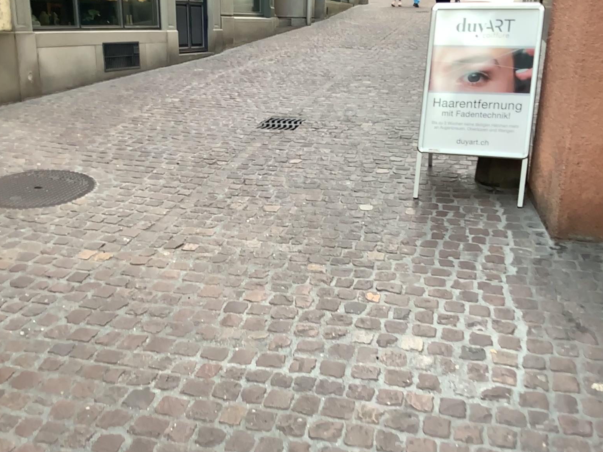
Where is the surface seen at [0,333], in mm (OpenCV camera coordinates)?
(-1231, 442, 2509)

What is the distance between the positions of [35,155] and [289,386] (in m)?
3.40

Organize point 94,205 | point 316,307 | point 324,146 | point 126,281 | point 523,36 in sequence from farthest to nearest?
point 324,146
point 94,205
point 523,36
point 126,281
point 316,307

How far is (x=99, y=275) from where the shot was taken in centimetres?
298

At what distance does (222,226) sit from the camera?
353 cm

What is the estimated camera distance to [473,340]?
242 cm

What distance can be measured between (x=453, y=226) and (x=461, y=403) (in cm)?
151

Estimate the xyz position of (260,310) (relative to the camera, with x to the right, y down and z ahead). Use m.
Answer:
(-0.18, 0.36, 2.67)

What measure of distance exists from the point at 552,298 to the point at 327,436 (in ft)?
4.23

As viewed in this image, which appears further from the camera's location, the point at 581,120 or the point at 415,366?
the point at 581,120

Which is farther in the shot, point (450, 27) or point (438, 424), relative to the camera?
point (450, 27)

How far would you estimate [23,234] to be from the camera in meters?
3.40

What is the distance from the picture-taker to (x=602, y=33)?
293cm

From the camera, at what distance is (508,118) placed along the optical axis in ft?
11.9

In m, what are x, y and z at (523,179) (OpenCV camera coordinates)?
(1.32, -0.28, 3.72)

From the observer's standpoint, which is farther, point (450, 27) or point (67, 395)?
point (450, 27)

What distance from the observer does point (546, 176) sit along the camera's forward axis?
3.22 m

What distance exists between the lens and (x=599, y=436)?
196 centimetres

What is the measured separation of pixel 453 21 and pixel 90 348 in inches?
107

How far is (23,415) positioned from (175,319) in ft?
2.38

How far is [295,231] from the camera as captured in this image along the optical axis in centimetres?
343

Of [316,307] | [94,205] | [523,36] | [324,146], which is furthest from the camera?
[324,146]

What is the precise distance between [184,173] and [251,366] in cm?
234
